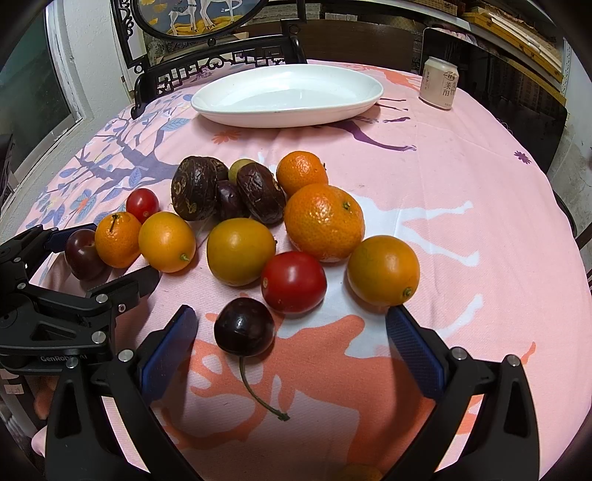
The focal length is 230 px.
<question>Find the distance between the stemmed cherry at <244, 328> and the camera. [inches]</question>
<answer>3.4 inches</answer>
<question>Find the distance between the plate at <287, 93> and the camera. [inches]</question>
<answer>11.3 inches</answer>
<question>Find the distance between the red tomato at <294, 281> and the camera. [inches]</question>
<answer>3.8 inches</answer>
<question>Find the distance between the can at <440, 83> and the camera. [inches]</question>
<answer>9.7 inches</answer>
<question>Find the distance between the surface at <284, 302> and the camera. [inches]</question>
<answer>3.9 inches</answer>
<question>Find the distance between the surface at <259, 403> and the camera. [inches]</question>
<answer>3.4 inches</answer>
